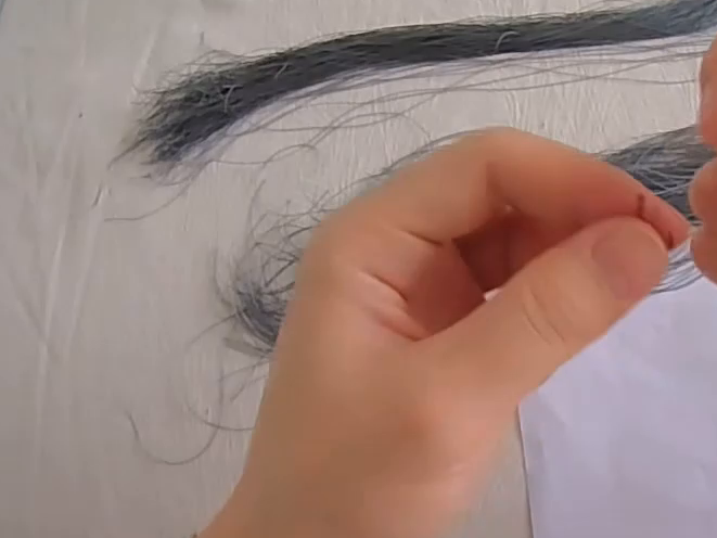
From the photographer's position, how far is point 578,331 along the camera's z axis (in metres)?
0.13

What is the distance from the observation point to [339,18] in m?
0.39

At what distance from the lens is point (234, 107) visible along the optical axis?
37.3cm

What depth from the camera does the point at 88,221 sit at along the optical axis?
376 millimetres

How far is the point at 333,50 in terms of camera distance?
14.82 inches

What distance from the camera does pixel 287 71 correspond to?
0.37m

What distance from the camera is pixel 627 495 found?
25.6 centimetres

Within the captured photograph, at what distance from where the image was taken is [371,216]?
0.480 feet
